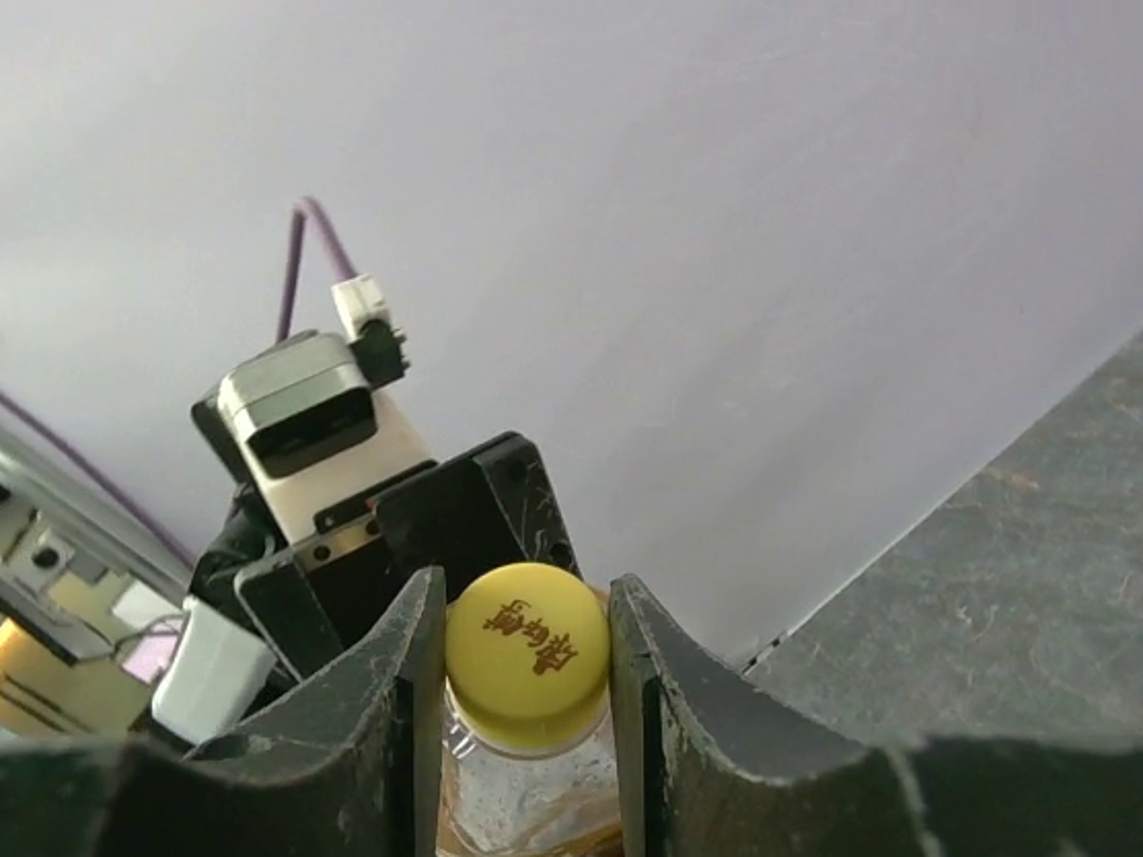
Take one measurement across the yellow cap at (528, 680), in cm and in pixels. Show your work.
True span ≈ 3.2 cm
Endpoints: (528, 564), (528, 749)
Apparent span = 749 - 564 = 185 px
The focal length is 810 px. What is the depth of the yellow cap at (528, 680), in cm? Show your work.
Depth = focal length · true span / apparent span = 810 · 3.2 / 185 = 14.0 cm
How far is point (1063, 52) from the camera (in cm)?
61.2
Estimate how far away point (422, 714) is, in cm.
11.1
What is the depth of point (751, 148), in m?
0.651
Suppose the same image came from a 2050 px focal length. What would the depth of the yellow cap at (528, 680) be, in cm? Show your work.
Depth = focal length · true span / apparent span = 2050 · 3.2 / 185 = 35.5 cm
